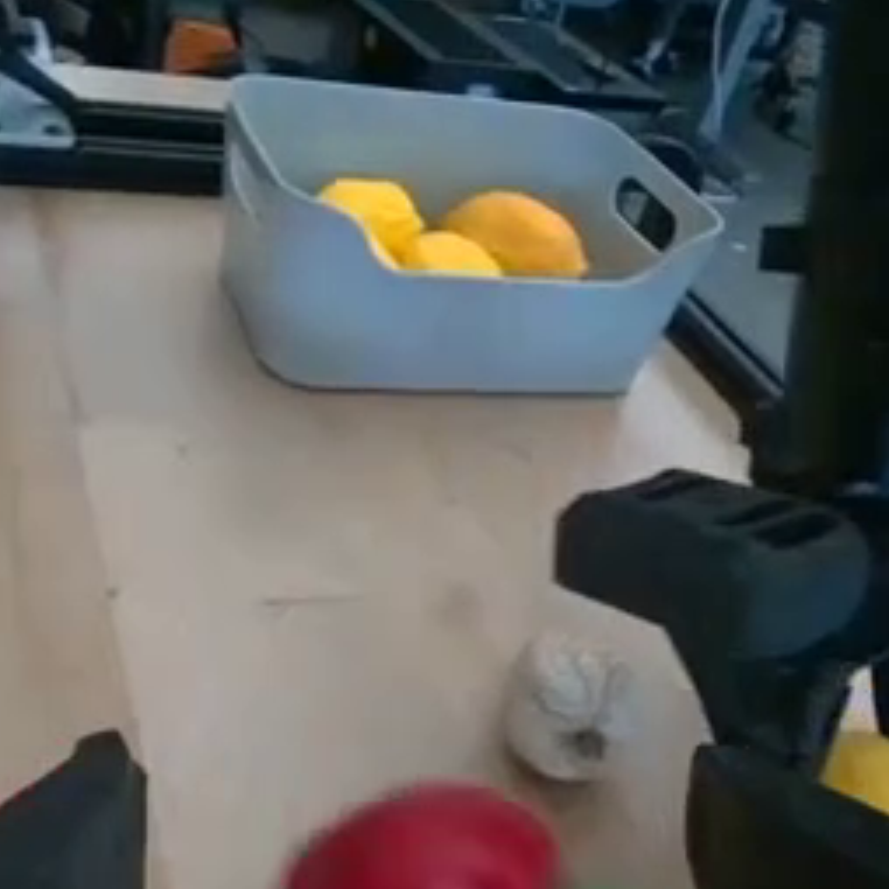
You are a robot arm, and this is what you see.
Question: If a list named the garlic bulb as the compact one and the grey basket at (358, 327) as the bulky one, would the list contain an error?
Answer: no

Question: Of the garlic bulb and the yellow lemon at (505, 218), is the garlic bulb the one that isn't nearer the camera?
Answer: no

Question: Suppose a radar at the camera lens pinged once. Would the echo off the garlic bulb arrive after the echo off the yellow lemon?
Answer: no

